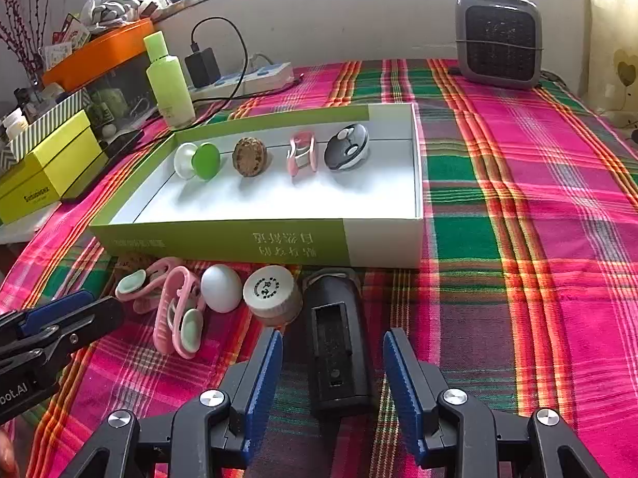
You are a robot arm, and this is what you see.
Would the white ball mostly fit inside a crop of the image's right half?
no

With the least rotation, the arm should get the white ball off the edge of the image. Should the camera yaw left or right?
right

